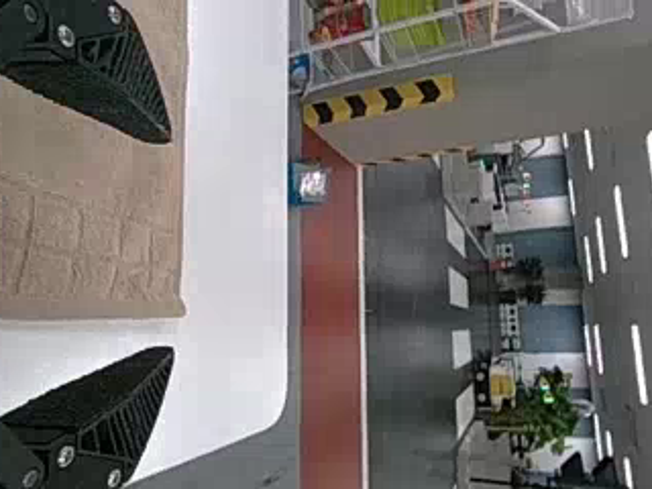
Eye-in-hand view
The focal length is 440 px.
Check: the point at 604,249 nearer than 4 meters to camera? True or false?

False.

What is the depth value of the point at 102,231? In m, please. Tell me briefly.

Around 0.29 meters.

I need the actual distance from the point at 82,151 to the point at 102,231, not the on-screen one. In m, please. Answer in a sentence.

The distance is about 0.05 meters.

